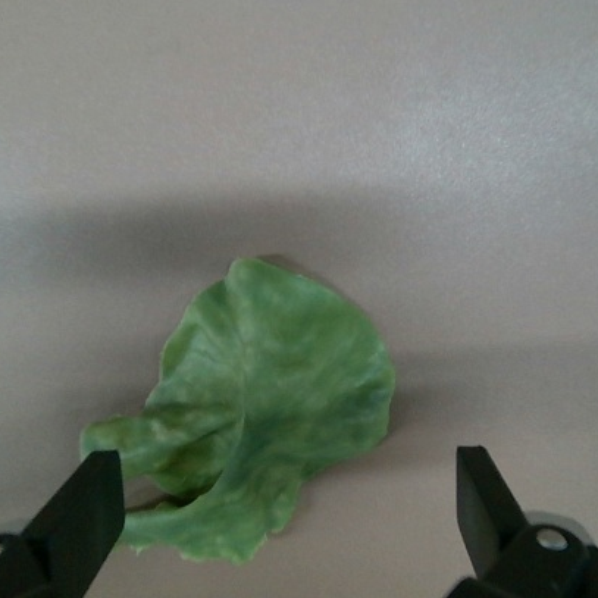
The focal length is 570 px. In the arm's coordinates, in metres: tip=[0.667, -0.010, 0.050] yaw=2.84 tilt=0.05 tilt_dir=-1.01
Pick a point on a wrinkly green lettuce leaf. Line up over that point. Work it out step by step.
Wrinkly green lettuce leaf: pixel (274, 390)
Spot straight below the gripper: (302, 400)
Gap right in the picture ≈ -0.010 m
Gap up in the picture ≈ 0.005 m
Picture right, in the arm's axes = (cos(yaw), sin(yaw)) = (cos(2.84), sin(2.84)) = (-0.955, 0.297)
Picture up, in the arm's axes = (-sin(yaw), cos(yaw)) = (-0.297, -0.955)
Move = gap right × picture right + gap up × picture up = -0.010 × (-0.955, 0.297) + 0.005 × (-0.297, -0.955) = (0.008, -0.008) m
Target = tip + move = (0.667, -0.010) + (0.008, -0.008) = (0.675, -0.018) m
Length of the move = √(0.008² + (-0.008)²) = 0.011 m
Lined up already (within 0.02 m)? 0.011 < 0.02, so yes
